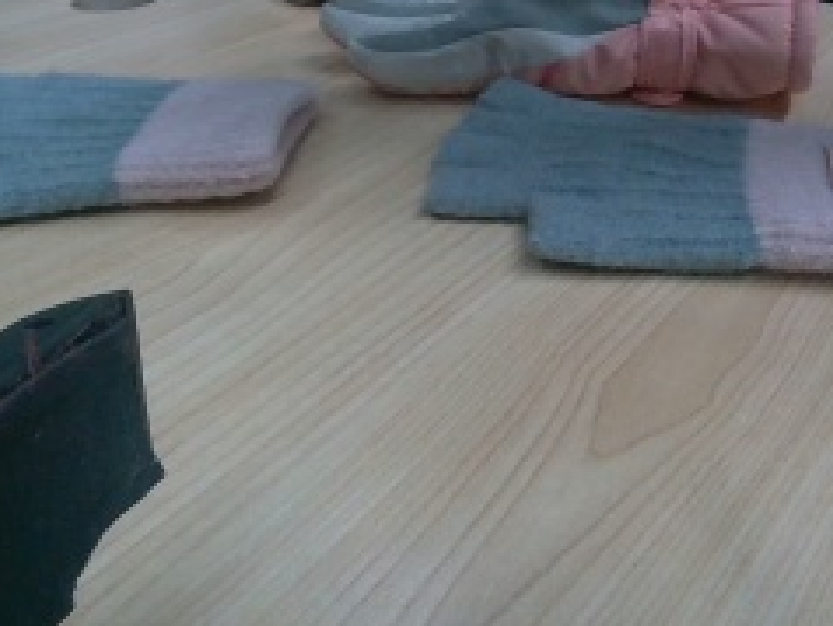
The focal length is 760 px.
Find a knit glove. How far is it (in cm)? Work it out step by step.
Position in the image: (607, 29)
Endpoints: (334, 2), (813, 22)
Apparent size = √((813 − 334)² + (22 − 2)²) = 479 px
Real size ≈ 20.0 cm
Depth = focal length × real size ÷ apparent size = 760 × 20.0 ÷ 479 = 31.7 cm
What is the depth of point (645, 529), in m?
0.151
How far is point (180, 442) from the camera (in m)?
0.169
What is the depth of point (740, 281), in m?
0.218
